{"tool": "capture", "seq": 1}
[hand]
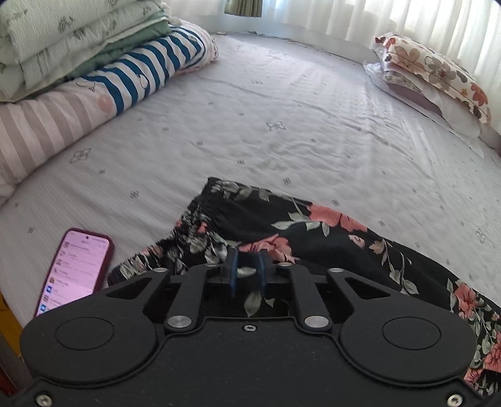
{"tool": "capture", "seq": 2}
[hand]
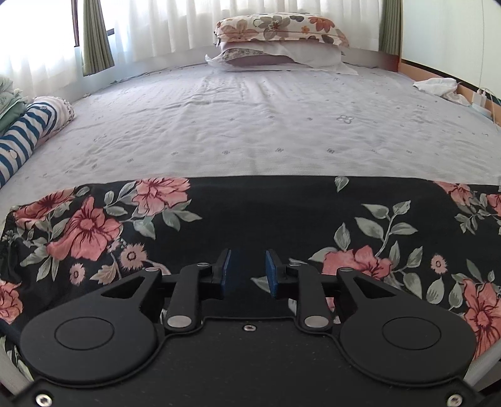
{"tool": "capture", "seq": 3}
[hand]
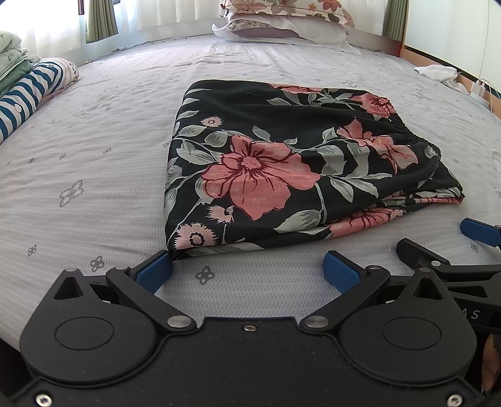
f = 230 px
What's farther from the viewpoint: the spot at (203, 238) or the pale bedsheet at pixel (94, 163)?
the pale bedsheet at pixel (94, 163)

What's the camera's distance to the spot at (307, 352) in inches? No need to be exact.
2 inches

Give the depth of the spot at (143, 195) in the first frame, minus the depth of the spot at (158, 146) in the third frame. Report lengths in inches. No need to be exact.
2 inches

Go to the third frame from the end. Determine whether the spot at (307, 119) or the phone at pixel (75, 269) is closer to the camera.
the phone at pixel (75, 269)

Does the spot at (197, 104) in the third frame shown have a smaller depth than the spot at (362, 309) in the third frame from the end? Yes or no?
no

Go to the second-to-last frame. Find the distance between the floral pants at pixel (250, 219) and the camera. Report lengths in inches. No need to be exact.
9 inches

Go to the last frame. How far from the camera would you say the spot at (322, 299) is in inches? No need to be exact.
5 inches

